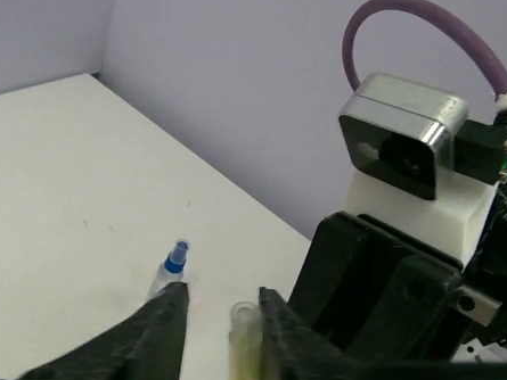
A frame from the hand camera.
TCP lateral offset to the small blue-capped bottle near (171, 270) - 2.9 inches left
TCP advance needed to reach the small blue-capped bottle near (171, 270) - 8.9 inches
